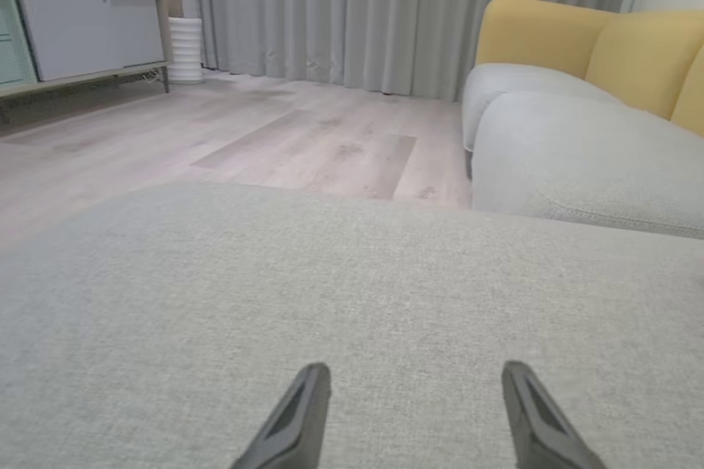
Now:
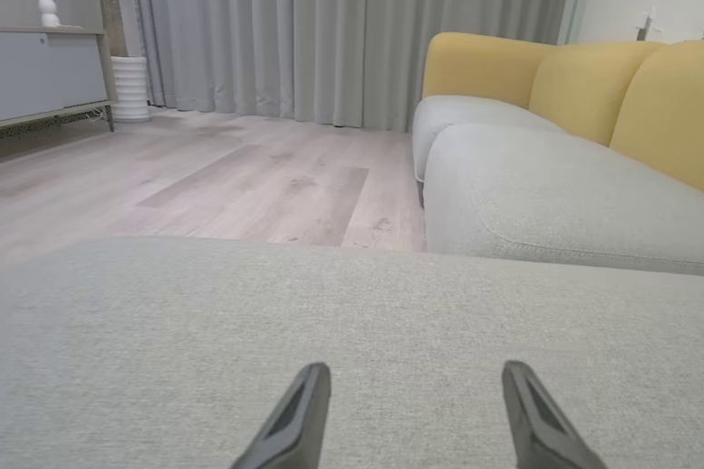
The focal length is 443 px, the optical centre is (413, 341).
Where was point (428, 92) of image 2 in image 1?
[481, 60]
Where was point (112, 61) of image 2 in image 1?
[169, 22]
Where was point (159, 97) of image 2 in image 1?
[212, 60]
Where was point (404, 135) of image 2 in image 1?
[454, 105]
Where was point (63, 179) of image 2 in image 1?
[122, 138]
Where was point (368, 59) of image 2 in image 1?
[421, 25]
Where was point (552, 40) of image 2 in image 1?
[615, 7]
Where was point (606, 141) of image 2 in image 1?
[667, 114]
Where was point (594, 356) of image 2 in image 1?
[649, 305]
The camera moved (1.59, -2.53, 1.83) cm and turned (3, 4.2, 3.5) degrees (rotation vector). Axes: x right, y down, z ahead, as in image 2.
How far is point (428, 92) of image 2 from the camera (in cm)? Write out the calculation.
In image 1: (481, 60)
Lens distortion: small
With the camera's turn undone = (481, 60) rotated by (-3, -4.2, -3.5) degrees = (431, 91)
Parallax in x = 431 − 428 = 3 px, too small to triangulate
Estimated depth ≈ 259.5 cm
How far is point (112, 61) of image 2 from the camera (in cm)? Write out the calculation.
In image 1: (169, 22)
Lens distortion: too large to triangulate
Estimated depth ≈ 235.3 cm
